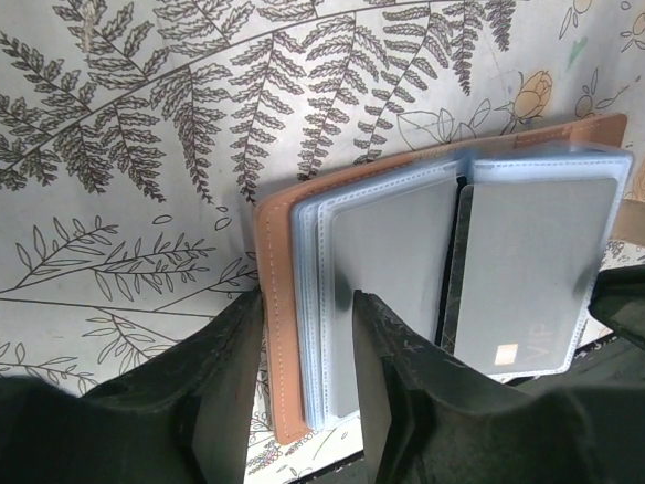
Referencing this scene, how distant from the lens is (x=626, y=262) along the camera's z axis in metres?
0.266

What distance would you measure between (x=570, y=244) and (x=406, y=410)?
130mm

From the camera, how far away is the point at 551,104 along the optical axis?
18.0cm

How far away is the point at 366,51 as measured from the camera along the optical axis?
0.436 feet

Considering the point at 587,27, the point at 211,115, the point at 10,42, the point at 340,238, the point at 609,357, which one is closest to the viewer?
the point at 10,42

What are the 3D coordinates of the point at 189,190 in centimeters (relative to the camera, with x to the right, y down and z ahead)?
(-3.5, -1.4, 12.5)

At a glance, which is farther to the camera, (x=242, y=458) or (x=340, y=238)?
(x=340, y=238)

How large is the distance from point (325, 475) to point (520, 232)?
13.7cm

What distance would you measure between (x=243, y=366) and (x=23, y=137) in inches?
2.72

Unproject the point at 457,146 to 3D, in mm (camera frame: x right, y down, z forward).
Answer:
(46, -33, 164)

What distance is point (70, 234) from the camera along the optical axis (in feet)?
0.379

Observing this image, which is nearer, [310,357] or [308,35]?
[308,35]

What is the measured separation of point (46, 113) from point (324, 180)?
7.3 centimetres

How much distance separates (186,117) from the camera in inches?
4.61

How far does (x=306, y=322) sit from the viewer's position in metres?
0.152

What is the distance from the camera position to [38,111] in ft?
0.333

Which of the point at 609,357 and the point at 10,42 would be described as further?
the point at 609,357

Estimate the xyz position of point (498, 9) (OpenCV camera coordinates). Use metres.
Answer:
(0.055, -0.073, 0.149)

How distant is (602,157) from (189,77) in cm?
13.2

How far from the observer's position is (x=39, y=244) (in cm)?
11.3

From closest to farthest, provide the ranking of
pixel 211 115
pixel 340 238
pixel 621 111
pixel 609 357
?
pixel 211 115
pixel 340 238
pixel 621 111
pixel 609 357

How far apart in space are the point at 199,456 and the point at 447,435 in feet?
0.118

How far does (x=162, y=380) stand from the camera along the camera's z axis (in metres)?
0.077
